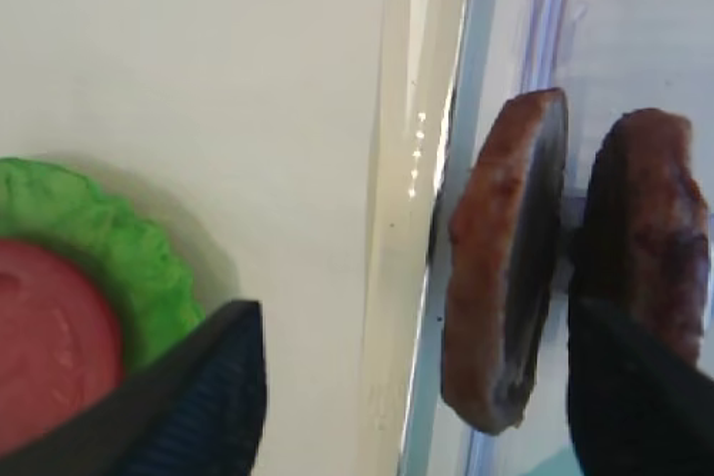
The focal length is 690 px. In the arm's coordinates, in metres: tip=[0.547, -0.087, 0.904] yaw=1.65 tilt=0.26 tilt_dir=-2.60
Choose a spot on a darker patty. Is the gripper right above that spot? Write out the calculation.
Darker patty: pixel (650, 232)
Where the gripper would land: (429, 301)
Error right in the image ≈ 0.045 m
Error up in the image ≈ 0.016 m
Image right, in the arm's axes = (cos(yaw), sin(yaw)) = (cos(1.65), sin(1.65)) = (-0.079, 0.997)
Image up, in the arm's axes = (-sin(yaw), cos(yaw)) = (-0.997, -0.079)
Move = error right · image right + error up · image up = 0.045 · (-0.079, 0.997) + 0.016 · (-0.997, -0.079) = (-0.020, 0.044) m
Target = tip + move = (0.547, -0.087) + (-0.020, 0.044) = (0.527, -0.043) m
Distance to move = √((-0.020)² + 0.044²) = 0.048 m
Lined up (within 0.02 m)? 0.048 ≥ 0.02, so no
